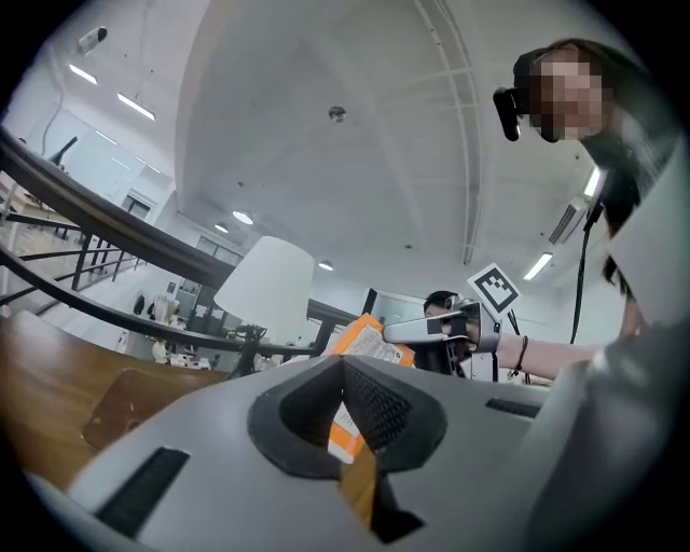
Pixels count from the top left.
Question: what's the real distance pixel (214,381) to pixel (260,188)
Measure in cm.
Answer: 441.3 centimetres

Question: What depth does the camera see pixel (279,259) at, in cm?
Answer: 31.2 centimetres

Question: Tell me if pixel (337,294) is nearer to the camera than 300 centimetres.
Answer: No

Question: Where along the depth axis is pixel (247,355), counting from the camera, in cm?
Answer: 30.2 centimetres

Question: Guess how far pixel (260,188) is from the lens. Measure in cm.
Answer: 351.3 centimetres

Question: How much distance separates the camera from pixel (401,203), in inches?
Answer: 118.3 inches

